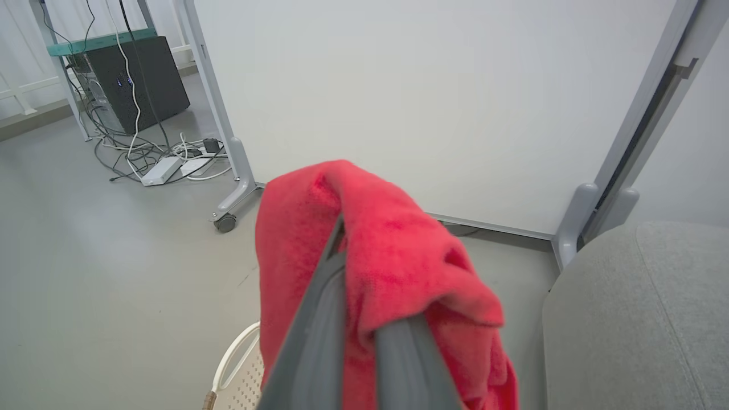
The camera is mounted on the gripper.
1. quick check: the spot at pixel (72, 86) or the spot at pixel (235, 80) closer to cam? Return JSON.
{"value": "spot at pixel (235, 80)"}
2. The spot at pixel (613, 348) to the spot at pixel (72, 86), how far (metres)? Return JSON.
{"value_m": 2.402}
3. So how far away from us is the spot at pixel (135, 381) in this picture (metres)? Return JSON.
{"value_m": 0.533}
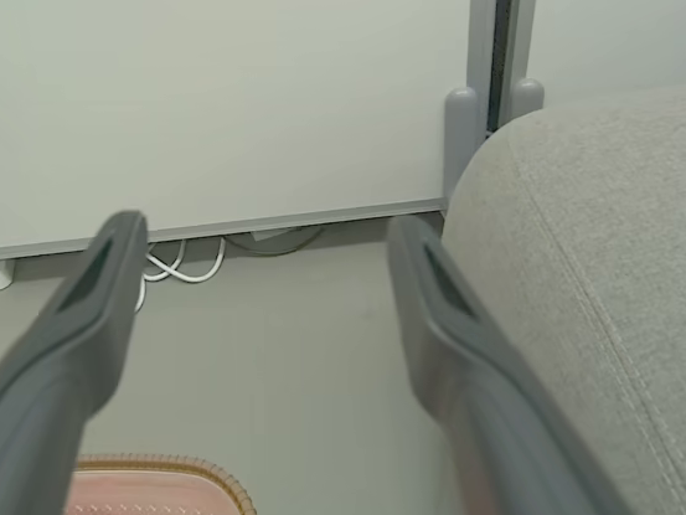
4. quick check: the spot at pixel (128, 475) or the spot at pixel (539, 93) closer to cam? Return JSON.
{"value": "spot at pixel (128, 475)"}
5. The spot at pixel (675, 282) to the spot at pixel (58, 225), how far (metres)? Return JSON.
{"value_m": 0.754}
6. So how far away from us is the spot at pixel (465, 62) in this picture (metres)? Return JSON.
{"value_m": 0.732}
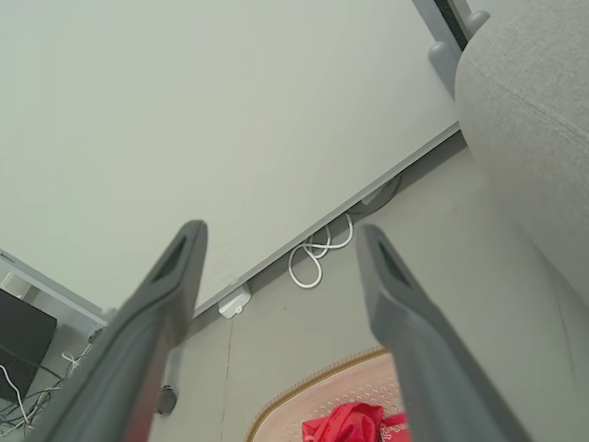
7. The spot at pixel (181, 12) to the spot at pixel (225, 177), how far (metres)? Return JSON.
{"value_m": 0.310}
8. So how far away from us is the spot at pixel (208, 394) in this picture (metres)? Return JSON.
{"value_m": 0.867}
